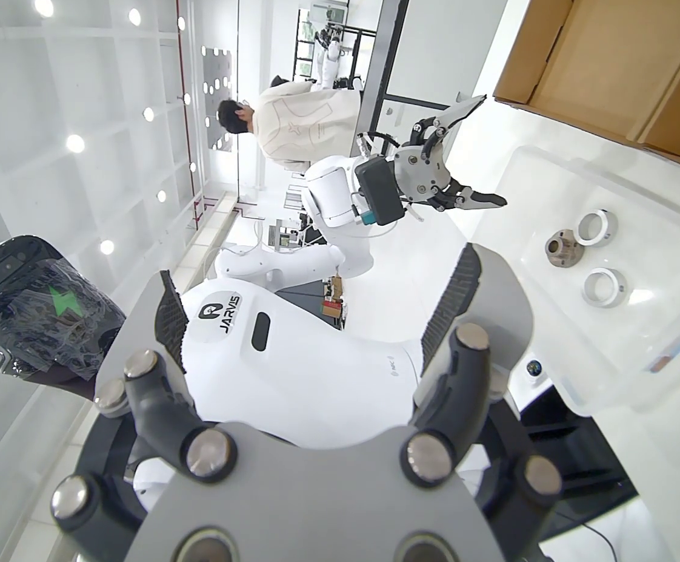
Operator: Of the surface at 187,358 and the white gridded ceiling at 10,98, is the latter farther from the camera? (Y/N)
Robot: Y
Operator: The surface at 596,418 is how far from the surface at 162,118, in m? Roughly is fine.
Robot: approximately 6.25 m
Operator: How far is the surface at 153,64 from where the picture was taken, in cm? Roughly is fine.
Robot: approximately 414 cm
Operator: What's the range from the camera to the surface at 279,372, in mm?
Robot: approximately 400 mm
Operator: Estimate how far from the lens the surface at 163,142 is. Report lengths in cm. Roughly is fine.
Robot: approximately 478 cm
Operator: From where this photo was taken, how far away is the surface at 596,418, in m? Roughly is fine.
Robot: approximately 0.37 m
